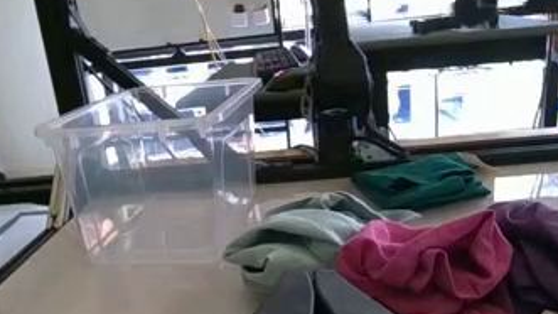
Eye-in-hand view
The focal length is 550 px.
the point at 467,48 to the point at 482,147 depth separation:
27.0 cm.
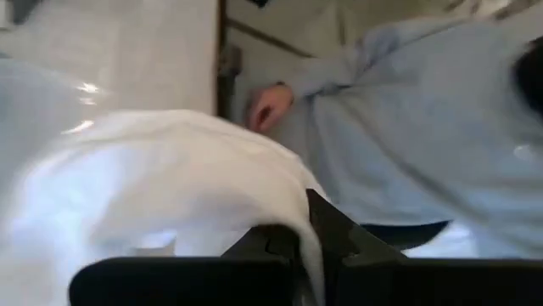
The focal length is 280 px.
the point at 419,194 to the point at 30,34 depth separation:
22.2 cm.
